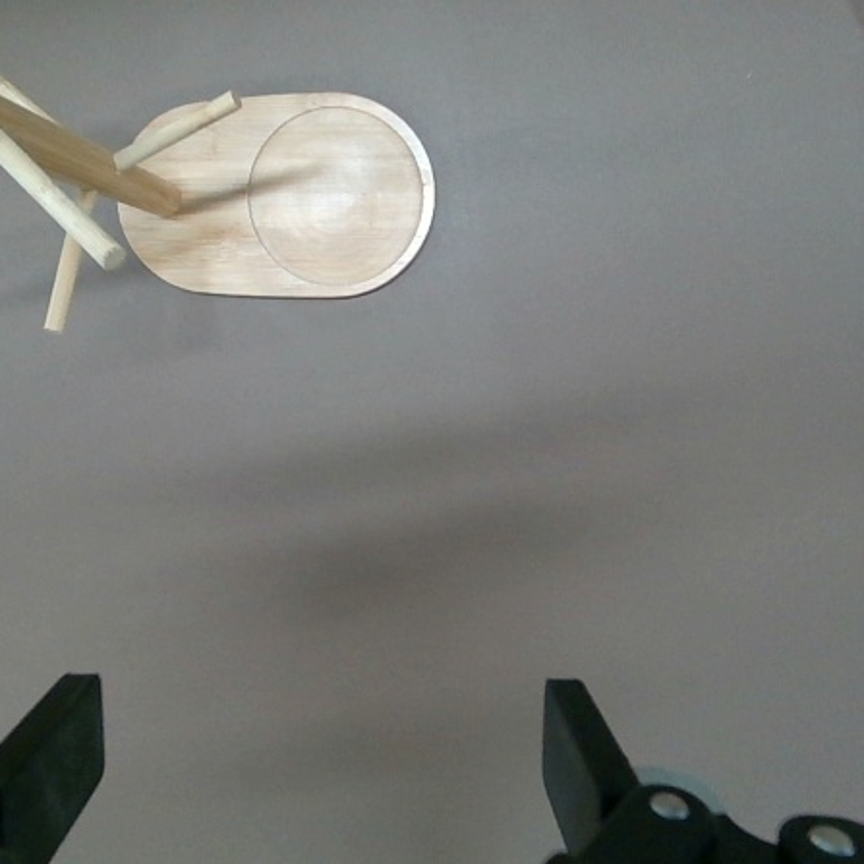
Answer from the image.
The rack located at <281, 198> is to the right of the end effector, true? no
Suppose you drive the end effector forward by 49 cm. Would you still come up short of the rack located at <281, 198>? no
